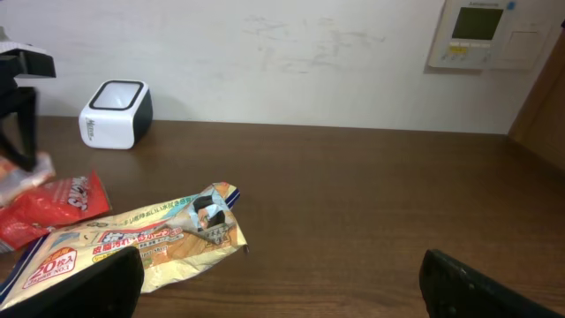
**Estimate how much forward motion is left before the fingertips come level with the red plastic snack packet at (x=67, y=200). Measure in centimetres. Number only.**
18.4

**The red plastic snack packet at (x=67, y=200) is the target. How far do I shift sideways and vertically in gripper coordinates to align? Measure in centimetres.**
22.8 to the left, 9.6 down

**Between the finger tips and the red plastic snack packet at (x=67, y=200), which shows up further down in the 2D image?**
the finger tips

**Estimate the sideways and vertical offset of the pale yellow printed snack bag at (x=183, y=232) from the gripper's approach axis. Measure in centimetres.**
9.0 to the left, 10.2 down

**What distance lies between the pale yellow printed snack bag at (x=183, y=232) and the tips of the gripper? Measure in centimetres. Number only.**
19.5

